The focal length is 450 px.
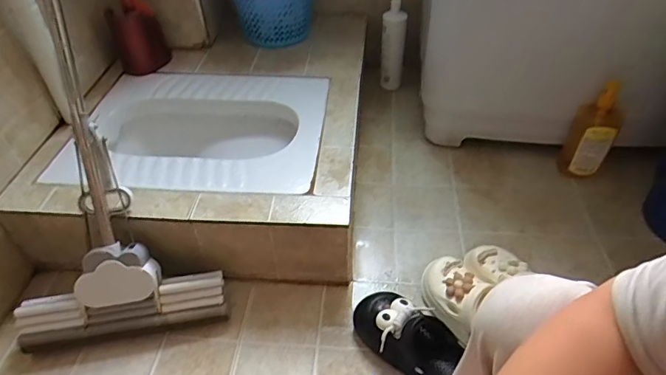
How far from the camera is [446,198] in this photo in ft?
3.602

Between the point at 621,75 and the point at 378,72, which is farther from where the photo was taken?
the point at 378,72

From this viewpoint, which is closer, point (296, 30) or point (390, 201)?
point (390, 201)

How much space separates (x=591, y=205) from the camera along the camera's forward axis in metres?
1.030

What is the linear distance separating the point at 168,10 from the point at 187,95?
32.8 centimetres

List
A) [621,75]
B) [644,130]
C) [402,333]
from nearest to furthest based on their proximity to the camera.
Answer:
[402,333]
[621,75]
[644,130]

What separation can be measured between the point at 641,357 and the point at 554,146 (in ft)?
3.104

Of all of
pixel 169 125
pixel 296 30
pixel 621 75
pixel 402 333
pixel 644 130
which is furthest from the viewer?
pixel 296 30

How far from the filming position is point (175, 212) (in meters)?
0.864

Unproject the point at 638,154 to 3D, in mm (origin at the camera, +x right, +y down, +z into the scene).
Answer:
(727, -78, 1076)

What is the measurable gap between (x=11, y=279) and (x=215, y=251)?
1.410ft

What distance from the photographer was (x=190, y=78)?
118.4cm

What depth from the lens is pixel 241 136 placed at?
119.1 centimetres

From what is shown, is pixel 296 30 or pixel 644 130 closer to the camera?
pixel 644 130

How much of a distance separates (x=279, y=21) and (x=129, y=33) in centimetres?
40.8

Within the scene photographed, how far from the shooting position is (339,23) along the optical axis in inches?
59.59

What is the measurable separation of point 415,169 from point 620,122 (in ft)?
1.522

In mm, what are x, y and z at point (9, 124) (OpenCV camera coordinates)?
(-667, -130, 933)

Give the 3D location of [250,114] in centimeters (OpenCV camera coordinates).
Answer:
(-21.1, -18.7, 115.9)

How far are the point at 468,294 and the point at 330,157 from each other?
15.16 inches

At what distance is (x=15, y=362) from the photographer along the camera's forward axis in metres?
0.852

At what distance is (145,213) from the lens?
862mm

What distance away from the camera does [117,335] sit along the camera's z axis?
86.6 centimetres
